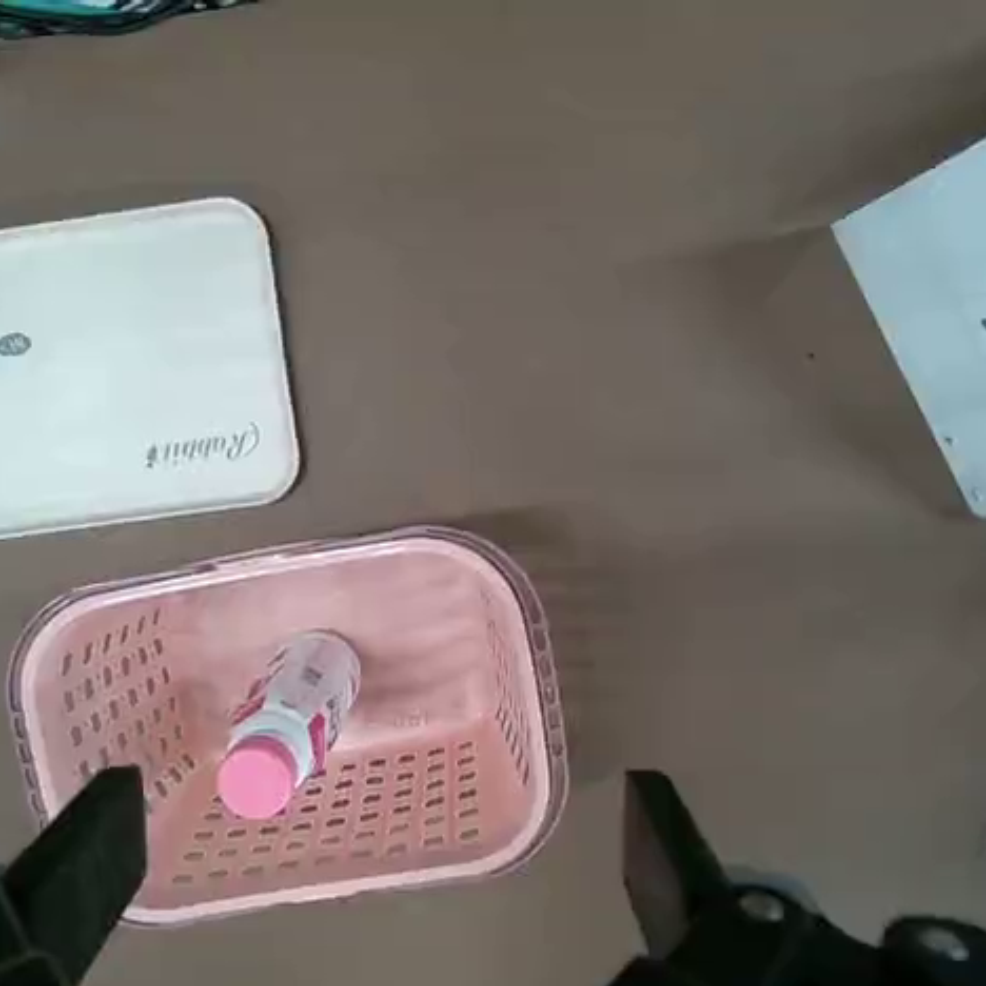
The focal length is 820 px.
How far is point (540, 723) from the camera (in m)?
0.439
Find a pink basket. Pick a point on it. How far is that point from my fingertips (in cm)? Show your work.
Where the fingertips would meet: pixel (390, 782), depth ~ 15.6 cm
Pink basket: pixel (422, 671), depth ~ 61.3 cm
Ahead = object depth - fingertip depth = 61.3 - 15.6 = 45.7 cm
Right of the fingertips ~ 0.0 cm
Down from the fingertips ~ 6.5 cm
Total distance = sqrt(ahead**2 + right**2 + down**2) = sqrt(45.7**2 + 0.0**2 + 6.5**2) = 46.2 cm
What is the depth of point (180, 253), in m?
0.588
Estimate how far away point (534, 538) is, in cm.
60.6
